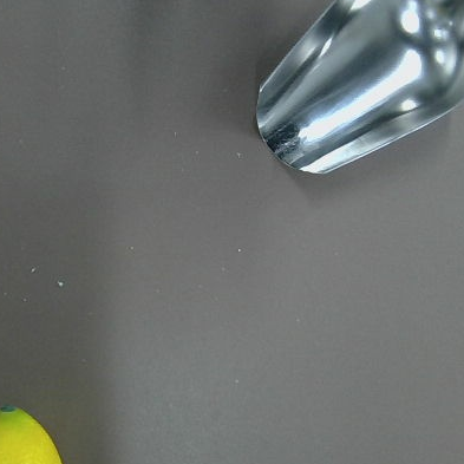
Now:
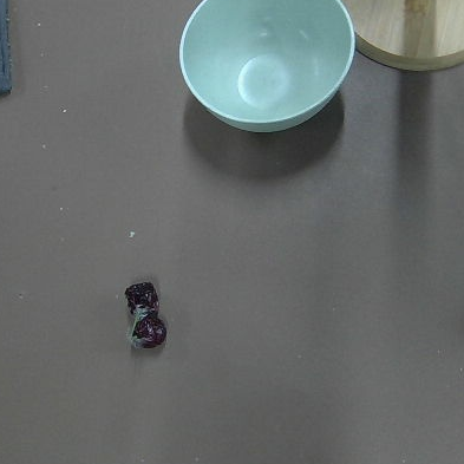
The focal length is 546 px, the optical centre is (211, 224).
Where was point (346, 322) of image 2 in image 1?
[76, 102]
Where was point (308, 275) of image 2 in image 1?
[33, 46]
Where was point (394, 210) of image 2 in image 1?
out of view
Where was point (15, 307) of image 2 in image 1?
out of view
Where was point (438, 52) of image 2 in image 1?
out of view
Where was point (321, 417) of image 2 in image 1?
[45, 207]
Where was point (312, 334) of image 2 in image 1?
[36, 116]
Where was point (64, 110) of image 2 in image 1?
out of view
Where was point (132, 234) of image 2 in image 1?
out of view
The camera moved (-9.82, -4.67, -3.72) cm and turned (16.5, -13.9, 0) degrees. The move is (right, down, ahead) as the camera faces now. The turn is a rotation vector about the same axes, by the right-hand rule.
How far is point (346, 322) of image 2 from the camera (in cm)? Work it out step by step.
In image 1: (76, 102)
Lens distortion: small
With the camera's turn undone = (76, 102) rotated by (-16.5, 13.9, 0) degrees = (213, 263)
Shift in x = 213 - 346 = -133 px
Pixels from centre = 213 - 211 = 2 px
Depth = (focal length × move right - pixels from centre × move ahead) / shift = (546 × (-9.82) - 2 × (-3.72)) / (-133) = (-5361.72 - (-7.44)) / (-133) = -5354.28 / (-133) = 40.3 cm
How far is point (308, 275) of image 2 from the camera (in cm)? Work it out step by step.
In image 1: (33, 46)
Lens distortion: small
With the camera's turn undone = (33, 46) rotated by (-16.5, 13.9, 0) degrees = (177, 214)
Shift in x = 177 - 308 = -131 px
Pixels from centre = 177 - 211 = -34 px
Depth = (focal length × move right - pixels from centre × move ahead) / shift = (546 × (-9.82) - (-34) × (-3.72)) / (-131) = (-5361.72 - 126.48) / (-131) = -5488.2 / (-131) = 41.9 cm
